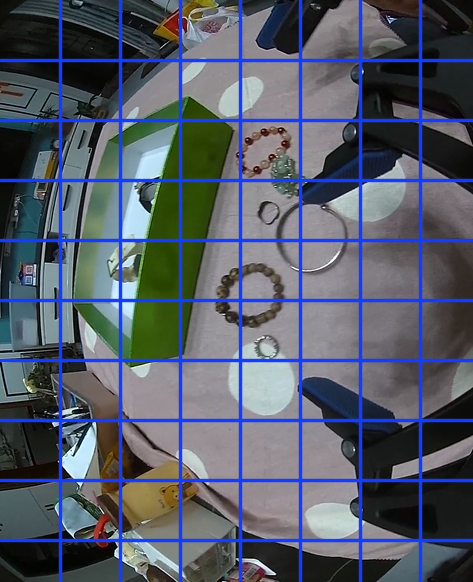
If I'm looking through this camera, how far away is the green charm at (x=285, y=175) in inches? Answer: 7.2
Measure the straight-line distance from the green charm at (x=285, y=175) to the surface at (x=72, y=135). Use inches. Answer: 90.1
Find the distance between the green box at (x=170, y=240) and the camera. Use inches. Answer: 8.3
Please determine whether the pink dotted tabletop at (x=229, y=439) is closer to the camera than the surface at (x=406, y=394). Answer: Nope.
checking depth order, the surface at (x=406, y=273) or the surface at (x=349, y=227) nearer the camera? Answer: surface at (x=406, y=273)
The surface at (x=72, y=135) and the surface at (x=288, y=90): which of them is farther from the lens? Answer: surface at (x=72, y=135)
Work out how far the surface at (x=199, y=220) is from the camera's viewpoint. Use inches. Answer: 9.2
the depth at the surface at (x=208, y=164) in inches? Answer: 8.7
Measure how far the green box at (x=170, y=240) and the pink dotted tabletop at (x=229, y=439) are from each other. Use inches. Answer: 8.6
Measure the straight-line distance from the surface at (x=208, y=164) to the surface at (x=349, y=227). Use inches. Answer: 6.0
